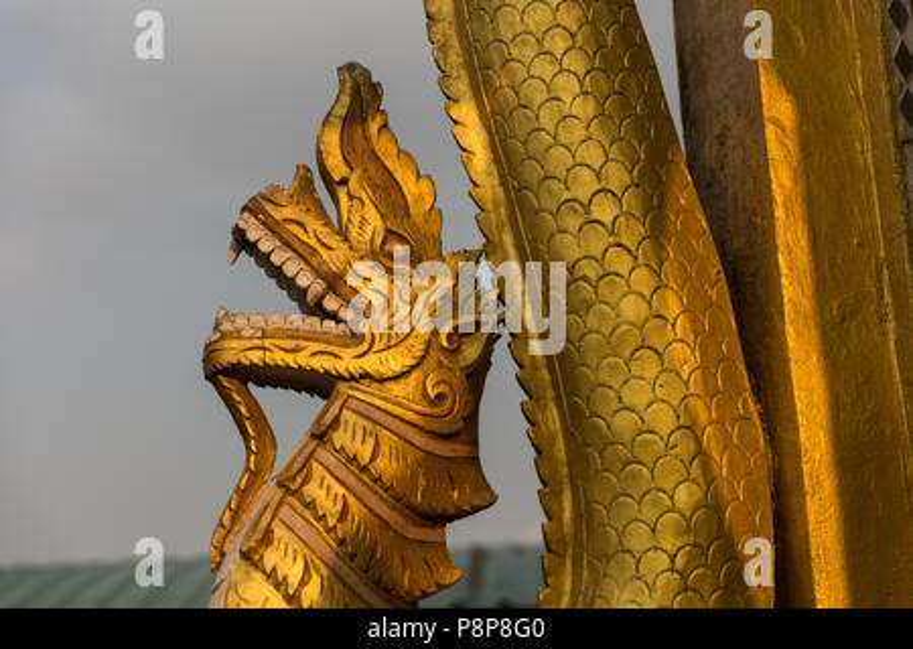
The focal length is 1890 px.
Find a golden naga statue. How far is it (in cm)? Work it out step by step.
Pixel: (364, 378)
Edge pixels: (343, 605), (356, 65)
Span in the image = √((356 − 343)² + (605 − 65)²) = 540 px
Real span ≈ 117.1 cm
Depth = focal length × real span / span in the image = 1890 × 117.1 / 540 = 409.9 cm
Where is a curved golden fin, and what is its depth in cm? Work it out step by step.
Pixel: (374, 175)
Edge pixels: (339, 69), (418, 260)
Span in the image = √((418 − 339)² + (260 − 69)²) = 207 px
Real span ≈ 47.2 cm
Depth = focal length × real span / span in the image = 1890 × 47.2 / 207 = 431.0 cm
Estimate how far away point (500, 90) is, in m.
4.193
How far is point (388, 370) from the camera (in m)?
4.089
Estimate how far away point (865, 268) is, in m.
4.298
